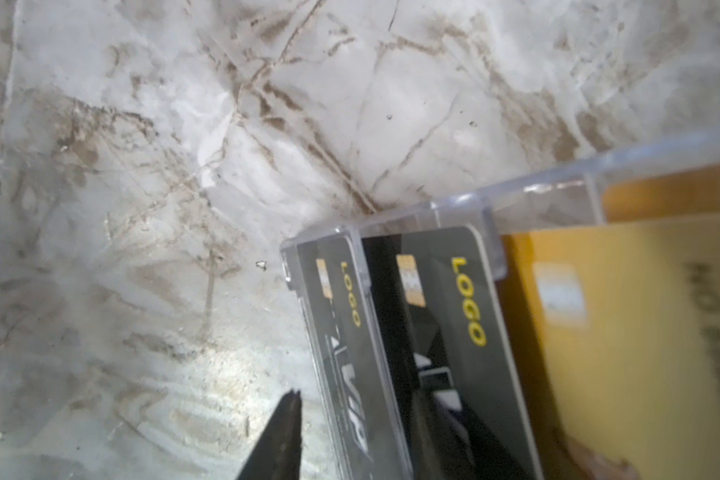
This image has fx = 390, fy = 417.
[request] How far is the fingertip position from the black credit card located at (x=339, y=345)? A rough figure will do. Say it as you would aloud.
[reply] Twenty-two millimetres
